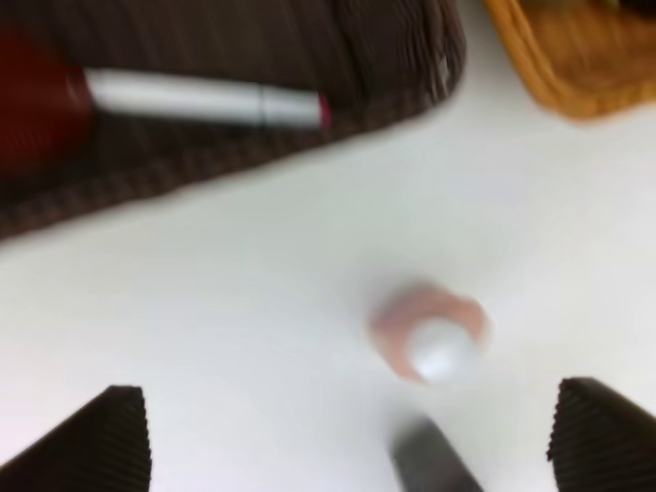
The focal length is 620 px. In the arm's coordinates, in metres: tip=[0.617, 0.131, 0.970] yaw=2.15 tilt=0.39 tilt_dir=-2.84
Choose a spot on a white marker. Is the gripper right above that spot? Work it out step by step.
White marker: pixel (133, 92)
Spot straight below the gripper: (292, 293)
Error right in the picture ≈ -0.085 m
Error up in the picture ≈ 0.112 m
Picture right, in the arm's axes = (cos(yaw), sin(yaw)) = (cos(2.15), sin(2.15)) = (-0.547, 0.837)
Picture up, in the arm's axes = (-sin(yaw), cos(yaw)) = (-0.837, -0.547)
Move = error right × picture right + error up × picture up = -0.085 × (-0.547, 0.837) + 0.112 × (-0.837, -0.547) = (-0.047, -0.132) m
New position = tip + move = (0.617, 0.131) + (-0.047, -0.132) = (0.570, -0.001) m
Distance to move = √((-0.047)² + (-0.132)²) = 0.140 m
Lined up (within 0.02 m)? 0.140 ≥ 0.02, so no
